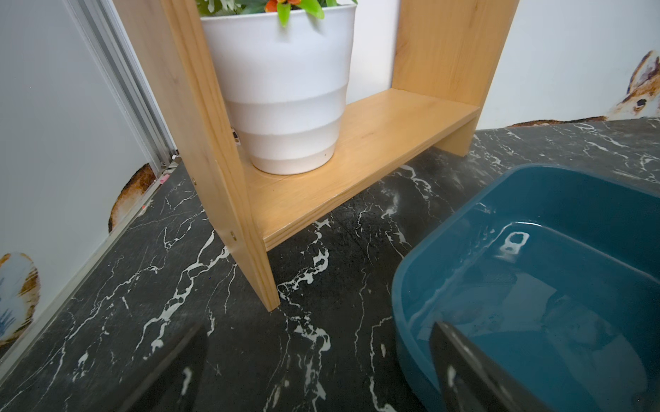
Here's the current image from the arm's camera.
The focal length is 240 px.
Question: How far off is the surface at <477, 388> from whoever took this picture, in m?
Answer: 0.077 metres.

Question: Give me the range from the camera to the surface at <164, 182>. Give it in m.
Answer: 0.363 metres.

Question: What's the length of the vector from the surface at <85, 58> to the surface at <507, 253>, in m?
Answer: 0.593 metres.

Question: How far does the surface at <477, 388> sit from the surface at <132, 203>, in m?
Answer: 0.510 metres.

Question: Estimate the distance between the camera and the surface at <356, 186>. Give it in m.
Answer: 0.213 metres.

